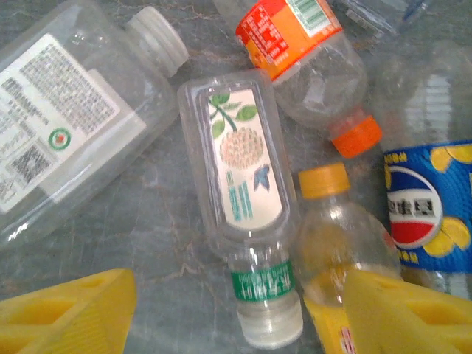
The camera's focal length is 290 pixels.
Which way would a fan aimed from the yellow-capped bottle at x=335, y=236 at the flower-labelled bottle at x=240, y=169 push the air, left or right as seen by the camera?
Left

In OpenGL-style texture coordinates with v = 0 at the bottom of the image, which has the smaller v, the flower-labelled bottle at x=240, y=169 or the yellow-capped bottle at x=335, y=236?
The yellow-capped bottle

In a sideways sweep starting at the far left edge of the camera view, does the gripper line up with the yellow-capped bottle at x=335, y=236 before or after its current spot?
After

